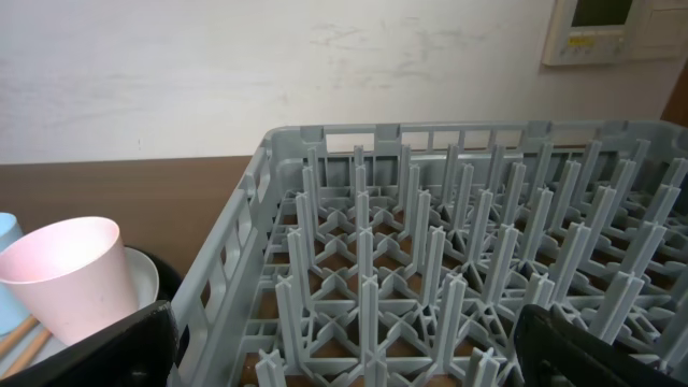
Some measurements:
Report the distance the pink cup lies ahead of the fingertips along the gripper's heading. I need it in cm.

Roughly 15.9cm ahead of the tips.

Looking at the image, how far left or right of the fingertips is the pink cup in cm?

23.3cm left or so.

